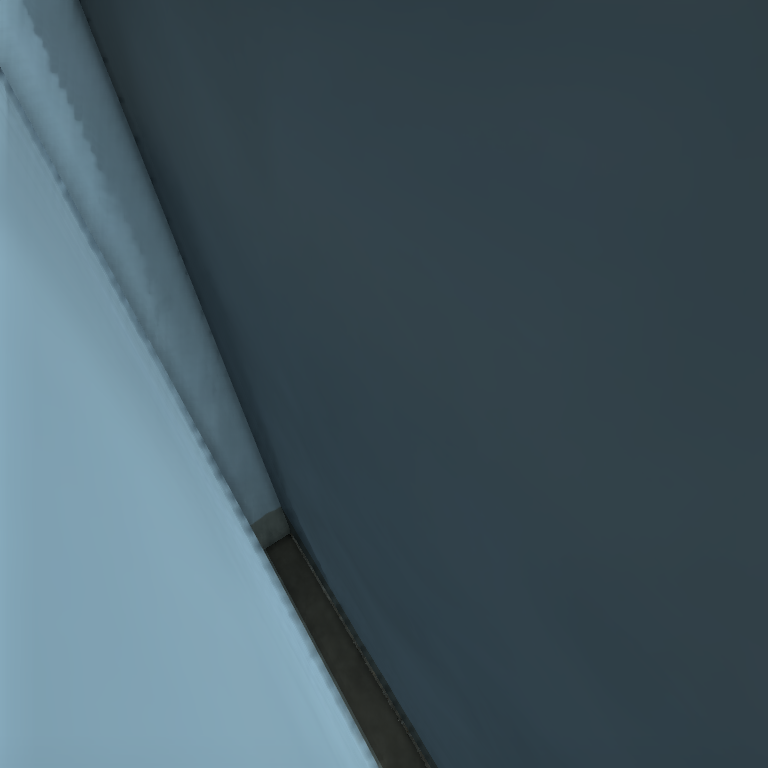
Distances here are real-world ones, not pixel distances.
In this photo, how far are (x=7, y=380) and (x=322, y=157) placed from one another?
317 mm

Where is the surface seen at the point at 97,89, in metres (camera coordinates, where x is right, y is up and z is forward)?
(-0.545, 0.561, 0.838)

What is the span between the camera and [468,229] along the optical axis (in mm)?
218

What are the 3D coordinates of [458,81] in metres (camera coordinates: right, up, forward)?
(0.031, 0.126, 0.184)

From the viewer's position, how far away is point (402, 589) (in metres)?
0.705

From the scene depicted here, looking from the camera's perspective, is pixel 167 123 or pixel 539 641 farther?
pixel 167 123

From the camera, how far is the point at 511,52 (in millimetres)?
159

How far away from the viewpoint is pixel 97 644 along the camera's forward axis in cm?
2.3

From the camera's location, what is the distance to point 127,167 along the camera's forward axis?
3.084ft

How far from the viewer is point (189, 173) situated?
25.57 inches

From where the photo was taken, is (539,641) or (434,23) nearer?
(434,23)

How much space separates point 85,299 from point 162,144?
76.4cm

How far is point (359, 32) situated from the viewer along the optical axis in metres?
0.220

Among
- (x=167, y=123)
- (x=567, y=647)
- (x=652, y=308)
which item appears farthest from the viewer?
(x=167, y=123)

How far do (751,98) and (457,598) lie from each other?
0.491 m

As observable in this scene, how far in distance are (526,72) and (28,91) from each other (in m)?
1.017

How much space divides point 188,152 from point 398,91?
50.3 centimetres

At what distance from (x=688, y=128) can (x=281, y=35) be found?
262 mm

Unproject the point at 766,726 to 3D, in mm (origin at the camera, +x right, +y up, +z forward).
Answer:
(174, -156, 201)

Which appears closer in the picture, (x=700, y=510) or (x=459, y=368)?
(x=700, y=510)

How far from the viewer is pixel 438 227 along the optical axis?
0.236 meters

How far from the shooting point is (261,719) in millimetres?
53

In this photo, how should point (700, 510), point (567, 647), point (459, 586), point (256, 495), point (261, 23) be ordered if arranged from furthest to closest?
point (256, 495), point (459, 586), point (567, 647), point (261, 23), point (700, 510)
